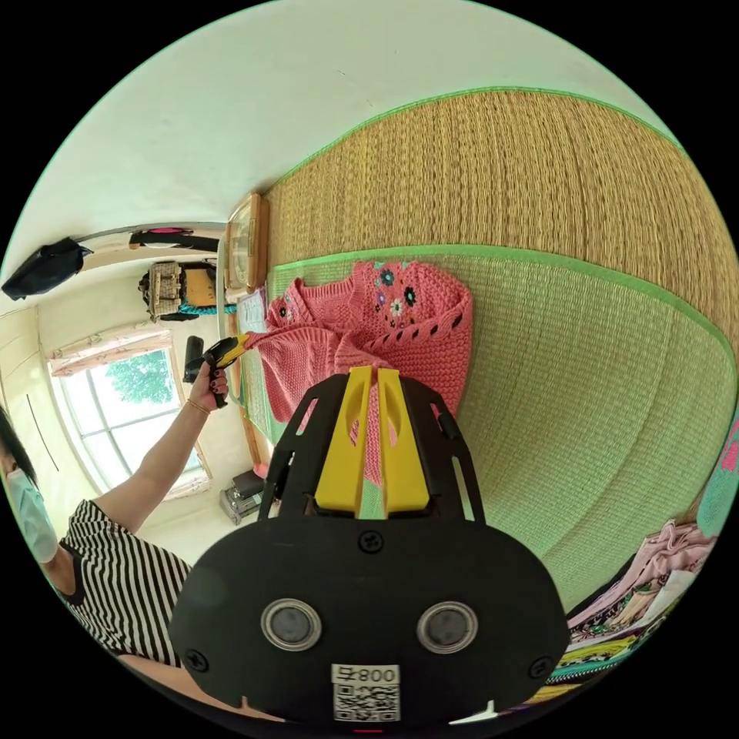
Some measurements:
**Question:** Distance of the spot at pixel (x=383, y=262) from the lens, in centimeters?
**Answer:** 31.2

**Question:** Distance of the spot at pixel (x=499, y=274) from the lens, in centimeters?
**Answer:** 20.9

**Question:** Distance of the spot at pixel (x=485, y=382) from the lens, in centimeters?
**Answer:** 25.6

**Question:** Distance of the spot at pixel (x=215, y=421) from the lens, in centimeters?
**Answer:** 271.2

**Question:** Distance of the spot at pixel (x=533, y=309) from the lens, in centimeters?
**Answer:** 19.5

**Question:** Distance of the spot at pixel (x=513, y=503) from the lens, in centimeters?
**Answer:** 24.8

